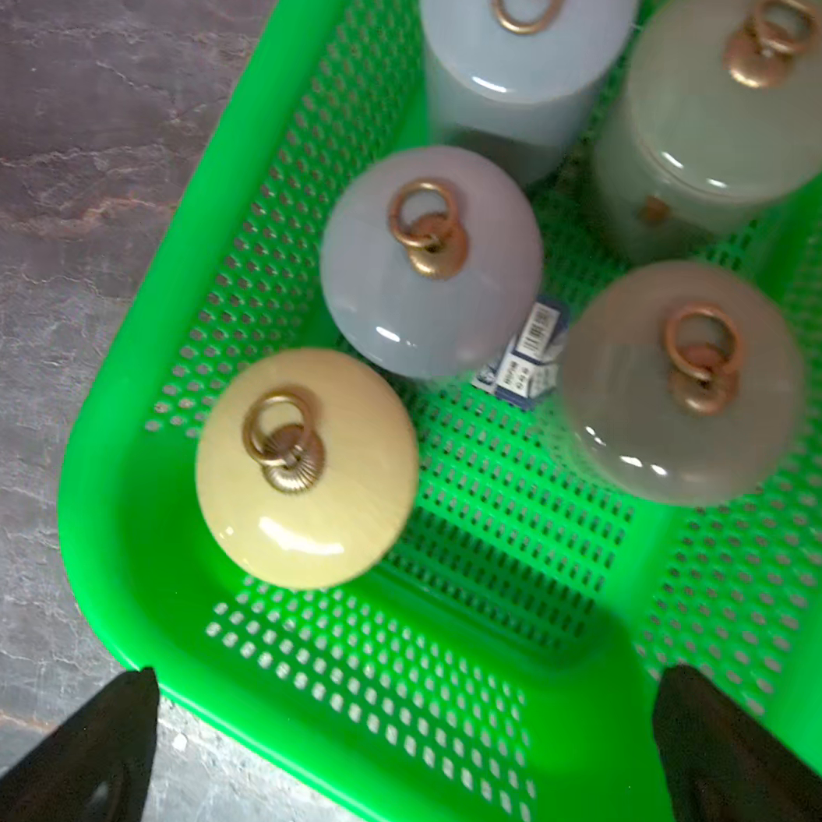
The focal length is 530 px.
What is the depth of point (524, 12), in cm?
18.4
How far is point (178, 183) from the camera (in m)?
0.294
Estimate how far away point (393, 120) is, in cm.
26.8
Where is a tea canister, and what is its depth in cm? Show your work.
Pixel: (305, 466)
Endpoints: (195, 468), (418, 468)
Size in pixels = 418 - 195 = 223 px
True size ≈ 7.8 cm
Depth = focal length * true size / size in pixels = 530 * 7.8 / 223 = 18.5 cm
